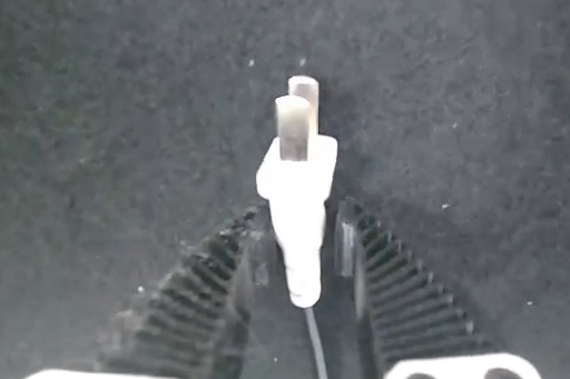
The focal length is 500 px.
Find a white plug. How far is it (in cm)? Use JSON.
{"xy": [294, 177], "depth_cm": 10.7}
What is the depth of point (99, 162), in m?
0.117
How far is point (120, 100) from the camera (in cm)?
11.2
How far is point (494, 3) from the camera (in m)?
0.108
